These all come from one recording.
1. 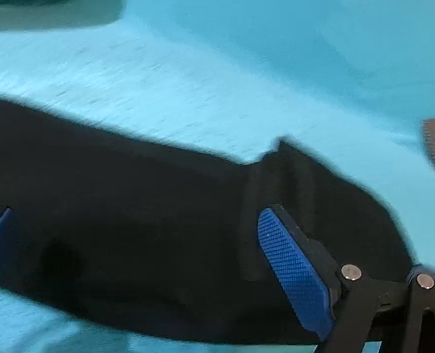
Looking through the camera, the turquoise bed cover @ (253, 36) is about 590mm away.
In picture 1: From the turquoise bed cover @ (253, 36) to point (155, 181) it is 509mm.
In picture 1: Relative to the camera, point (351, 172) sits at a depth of 395mm.
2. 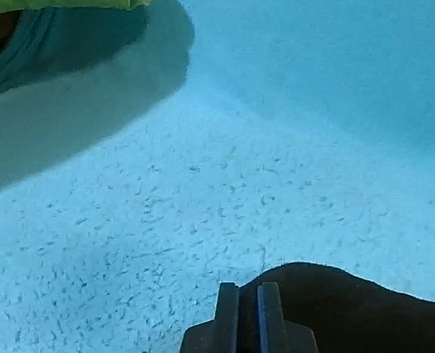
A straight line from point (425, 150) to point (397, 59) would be 147mm long.
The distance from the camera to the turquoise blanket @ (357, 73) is 478mm.
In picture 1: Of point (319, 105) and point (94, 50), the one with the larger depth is point (319, 105).
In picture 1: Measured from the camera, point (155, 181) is 190mm away.
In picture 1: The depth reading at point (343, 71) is 632mm.
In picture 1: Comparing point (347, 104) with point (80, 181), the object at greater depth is point (347, 104).
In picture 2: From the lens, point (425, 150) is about 500mm away.
